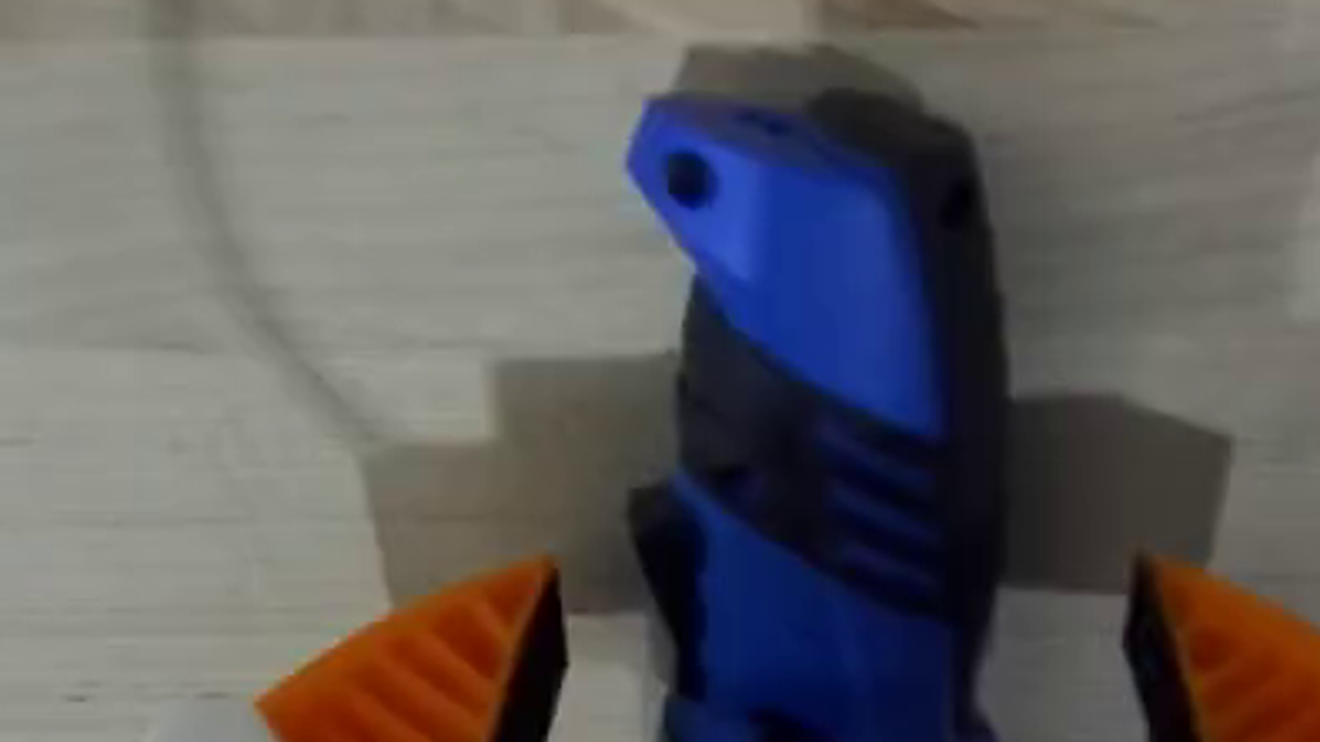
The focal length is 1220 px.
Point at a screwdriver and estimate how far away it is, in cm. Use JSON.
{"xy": [820, 389], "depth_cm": 15.6}
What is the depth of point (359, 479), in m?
0.20
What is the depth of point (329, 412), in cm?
19.6
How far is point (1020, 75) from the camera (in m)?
0.17
